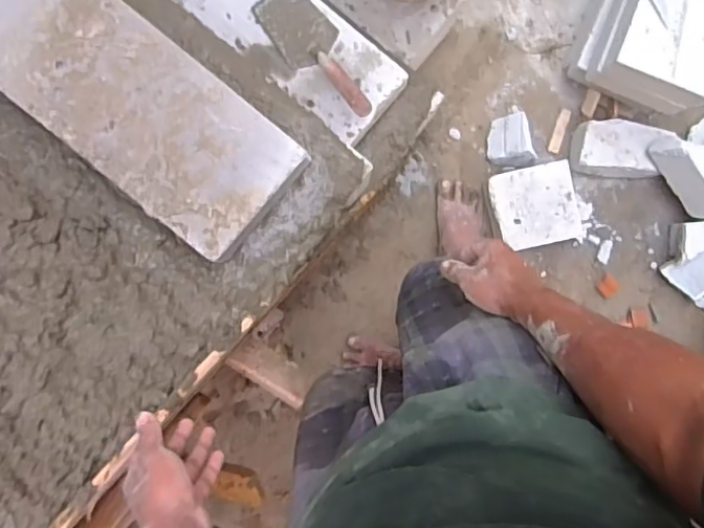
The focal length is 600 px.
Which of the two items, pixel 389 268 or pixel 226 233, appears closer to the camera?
pixel 226 233

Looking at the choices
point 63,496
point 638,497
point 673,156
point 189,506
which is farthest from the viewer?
point 673,156

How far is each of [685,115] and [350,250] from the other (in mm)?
876

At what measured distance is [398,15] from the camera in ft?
4.06

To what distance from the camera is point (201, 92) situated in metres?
0.85

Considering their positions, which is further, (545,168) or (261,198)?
(545,168)

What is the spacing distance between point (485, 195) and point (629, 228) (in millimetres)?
364

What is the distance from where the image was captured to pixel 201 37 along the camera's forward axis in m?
0.93

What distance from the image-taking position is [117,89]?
0.85 metres

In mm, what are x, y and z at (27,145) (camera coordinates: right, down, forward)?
(-476, -181, 920)

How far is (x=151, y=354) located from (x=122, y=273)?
128mm

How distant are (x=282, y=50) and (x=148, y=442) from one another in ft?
2.39

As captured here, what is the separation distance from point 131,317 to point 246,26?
0.58 meters

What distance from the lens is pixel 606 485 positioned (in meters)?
0.41

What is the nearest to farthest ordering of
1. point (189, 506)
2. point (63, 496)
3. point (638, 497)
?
1. point (638, 497)
2. point (189, 506)
3. point (63, 496)

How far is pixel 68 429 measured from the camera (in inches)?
29.44

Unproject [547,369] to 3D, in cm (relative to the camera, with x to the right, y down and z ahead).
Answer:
(18.9, 9.9, 57.4)

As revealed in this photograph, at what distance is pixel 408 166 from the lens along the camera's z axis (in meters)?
1.41

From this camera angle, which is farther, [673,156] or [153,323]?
[673,156]

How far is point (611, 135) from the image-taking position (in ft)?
4.24

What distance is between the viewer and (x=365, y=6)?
48.59 inches

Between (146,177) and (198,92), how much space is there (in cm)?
13.9

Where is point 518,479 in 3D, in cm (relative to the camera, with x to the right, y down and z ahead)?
(11.4, 14.4, 41.6)
